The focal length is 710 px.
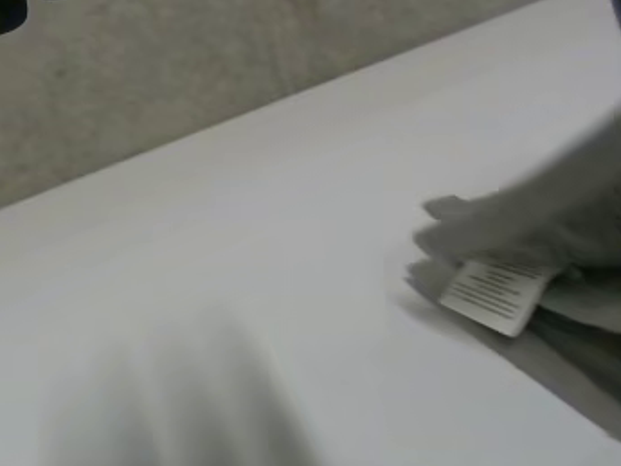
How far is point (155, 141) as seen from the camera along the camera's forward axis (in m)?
0.687

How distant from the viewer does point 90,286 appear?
495mm

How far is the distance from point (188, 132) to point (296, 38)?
0.144 meters

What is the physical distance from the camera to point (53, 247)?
561mm

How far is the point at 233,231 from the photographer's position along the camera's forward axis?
1.677 ft

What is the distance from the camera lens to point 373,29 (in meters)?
0.732

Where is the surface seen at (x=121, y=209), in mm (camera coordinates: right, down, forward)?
(-160, -20, 589)

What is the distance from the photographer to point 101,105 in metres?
0.658

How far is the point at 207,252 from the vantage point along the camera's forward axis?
1.625 ft

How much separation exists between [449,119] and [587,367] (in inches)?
11.60

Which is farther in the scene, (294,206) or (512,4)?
(512,4)

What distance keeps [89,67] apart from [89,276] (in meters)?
0.234

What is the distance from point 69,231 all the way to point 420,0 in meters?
0.431

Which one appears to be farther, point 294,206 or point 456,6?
point 456,6

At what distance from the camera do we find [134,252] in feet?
1.706

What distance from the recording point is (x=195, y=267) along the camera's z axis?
0.483m

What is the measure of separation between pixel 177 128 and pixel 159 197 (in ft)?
0.406

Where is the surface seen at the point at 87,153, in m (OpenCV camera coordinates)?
(-0.215, -0.077, 0.667)

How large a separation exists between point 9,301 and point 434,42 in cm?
50.1

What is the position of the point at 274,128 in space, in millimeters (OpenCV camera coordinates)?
(-34, -98, 656)
